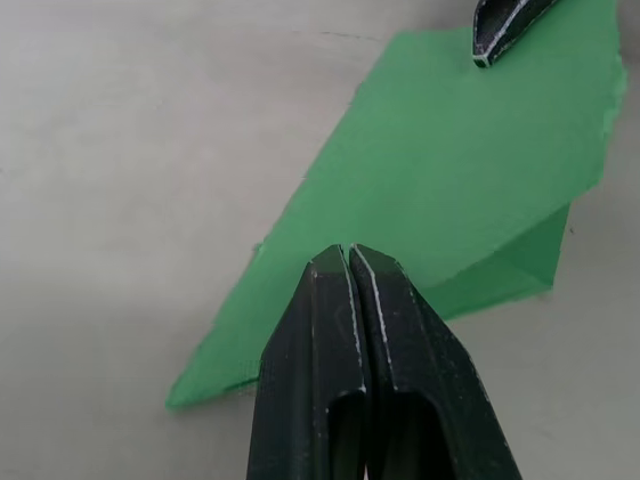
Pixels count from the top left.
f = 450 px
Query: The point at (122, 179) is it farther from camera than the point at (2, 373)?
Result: yes
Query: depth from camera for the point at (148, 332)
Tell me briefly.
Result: Close to 10.4 centimeters.
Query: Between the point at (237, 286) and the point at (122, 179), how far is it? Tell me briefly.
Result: It comes to 4.9 centimeters.
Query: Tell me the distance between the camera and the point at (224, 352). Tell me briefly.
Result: About 10.3 centimeters from the camera.
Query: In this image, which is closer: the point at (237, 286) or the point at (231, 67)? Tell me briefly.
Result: Going with the point at (237, 286).
